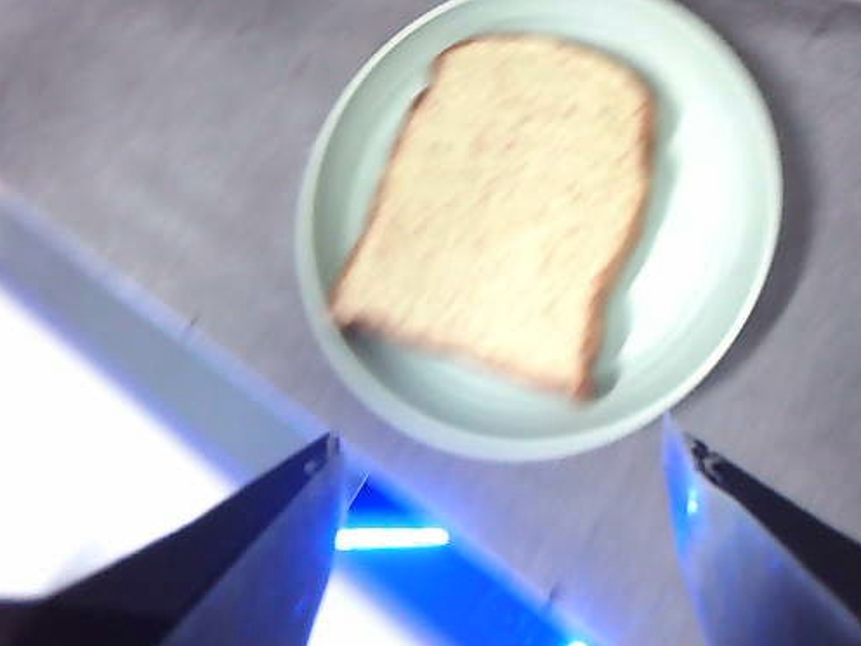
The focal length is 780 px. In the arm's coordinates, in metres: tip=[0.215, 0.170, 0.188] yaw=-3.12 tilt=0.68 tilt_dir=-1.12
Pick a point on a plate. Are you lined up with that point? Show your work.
Plate: at (722, 219)
Where the gripper would land if lowered straight down: (655, 475)
Error right in the picture ≈ 0.031 m
Error up in the picture ≈ 0.096 m
Picture right, in the arm's axes = (cos(yaw), sin(yaw)) = (cos(-3.12), sin(-3.12)) = (-1.000, -0.022)
Picture up, in the arm's axes = (-sin(yaw), cos(yaw)) = (0.022, -1.000)
Move = error right · picture right + error up · picture up = 0.031 · (-1.000, -0.022) + 0.096 · (0.022, -1.000) = (-0.029, -0.097) m
Target = tip + move = (0.215, 0.170) + (-0.029, -0.097) = (0.186, 0.073) m
Distance to move = √((-0.029)² + (-0.097)²) = 0.101 m
Lined up (within 0.02 m)? 0.101 ≥ 0.02, so no
